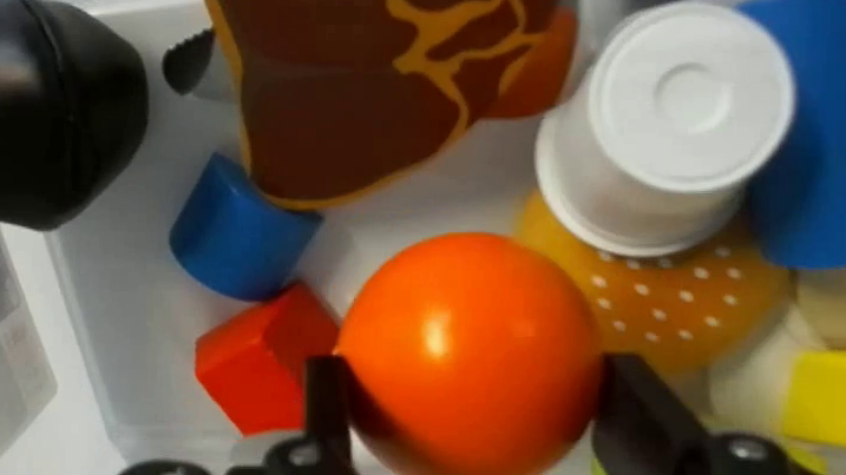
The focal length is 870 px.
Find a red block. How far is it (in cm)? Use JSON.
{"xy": [257, 363], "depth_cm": 23.4}
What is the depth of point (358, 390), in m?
0.17
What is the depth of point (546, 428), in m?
0.16
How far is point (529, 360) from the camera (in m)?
0.15
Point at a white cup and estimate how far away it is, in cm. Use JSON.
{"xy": [688, 98], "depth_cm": 16.4}
